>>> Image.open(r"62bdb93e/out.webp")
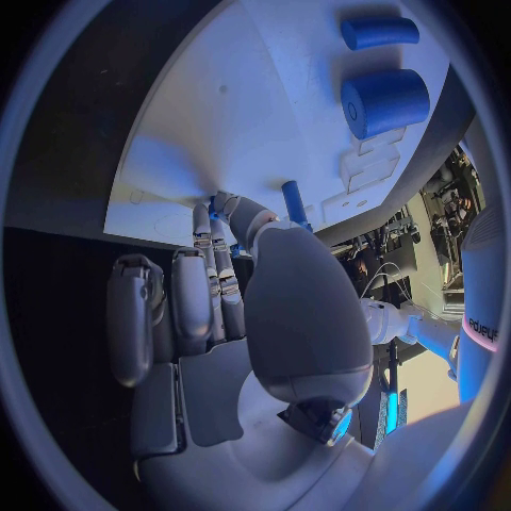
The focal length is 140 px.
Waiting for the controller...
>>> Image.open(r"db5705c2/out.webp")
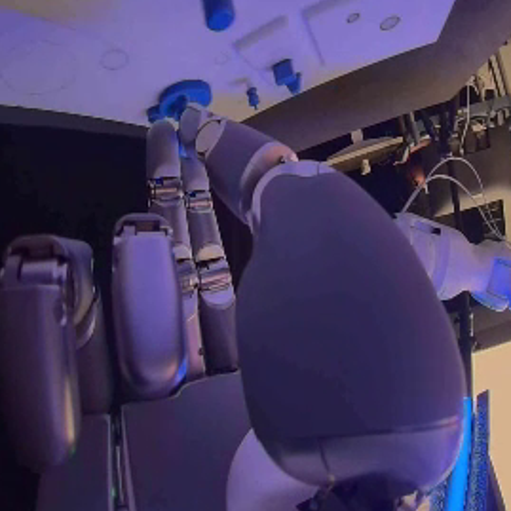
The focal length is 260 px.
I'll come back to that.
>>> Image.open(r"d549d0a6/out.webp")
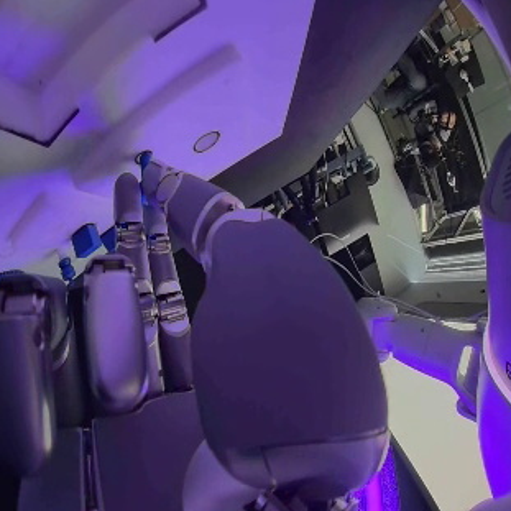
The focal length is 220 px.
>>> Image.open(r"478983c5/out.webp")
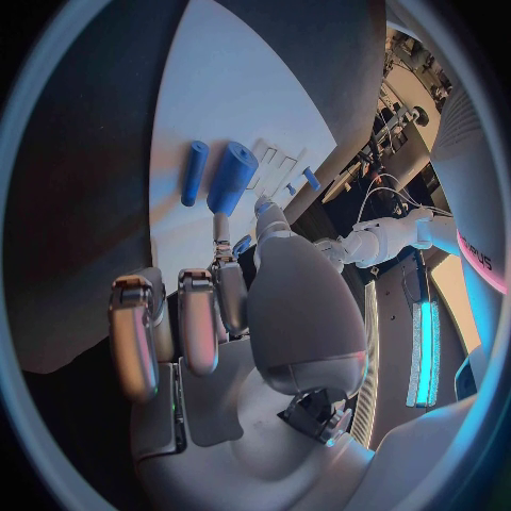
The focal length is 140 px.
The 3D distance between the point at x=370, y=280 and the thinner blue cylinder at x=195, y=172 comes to 3.578 m.
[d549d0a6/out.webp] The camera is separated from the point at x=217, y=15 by 0.070 m.
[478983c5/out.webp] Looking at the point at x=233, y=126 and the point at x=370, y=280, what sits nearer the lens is the point at x=233, y=126.
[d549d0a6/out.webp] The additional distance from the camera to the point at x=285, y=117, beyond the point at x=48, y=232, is 0.098 m.
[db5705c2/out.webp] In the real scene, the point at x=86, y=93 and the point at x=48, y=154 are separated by 0.074 m, point to point.
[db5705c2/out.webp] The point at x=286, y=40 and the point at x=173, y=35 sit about 0.103 m from each other.
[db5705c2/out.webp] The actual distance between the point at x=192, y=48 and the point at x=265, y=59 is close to 0.076 m.
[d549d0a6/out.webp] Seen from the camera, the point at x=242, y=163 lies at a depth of 0.268 m.
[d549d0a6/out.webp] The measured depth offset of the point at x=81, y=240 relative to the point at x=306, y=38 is 0.023 m.
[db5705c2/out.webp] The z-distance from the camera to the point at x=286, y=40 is 0.200 m.
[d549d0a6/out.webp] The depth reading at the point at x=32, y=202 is 0.082 m.
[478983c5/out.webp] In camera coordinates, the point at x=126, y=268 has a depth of 0.140 m.
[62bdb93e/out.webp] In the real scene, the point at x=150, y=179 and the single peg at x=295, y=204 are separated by 0.129 m, point to point.
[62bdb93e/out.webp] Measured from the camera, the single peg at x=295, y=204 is 0.126 m away.
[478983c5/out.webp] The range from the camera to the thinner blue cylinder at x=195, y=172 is 0.099 m.
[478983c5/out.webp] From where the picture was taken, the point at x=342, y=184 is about 1.609 m away.
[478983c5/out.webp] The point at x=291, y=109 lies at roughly 0.120 m from the camera.
